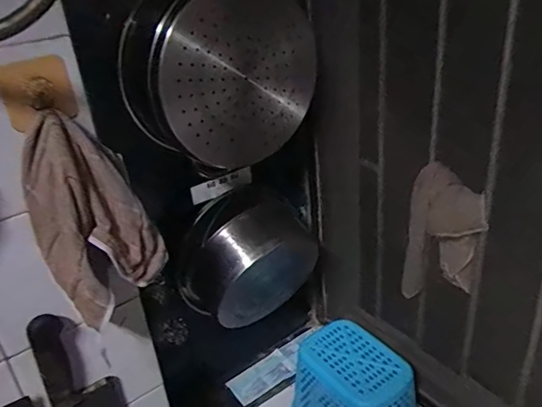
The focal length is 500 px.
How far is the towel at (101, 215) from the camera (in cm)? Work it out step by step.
Edge pixels: (42, 110), (139, 287)
Actual size ≈ 19.9 cm
Size in pixels = √((139 − 42)² + (287 − 110)²) = 202 px
Depth = focal length × actual size ÷ size in pixels = 500 × 19.9 ÷ 202 = 49.3 cm
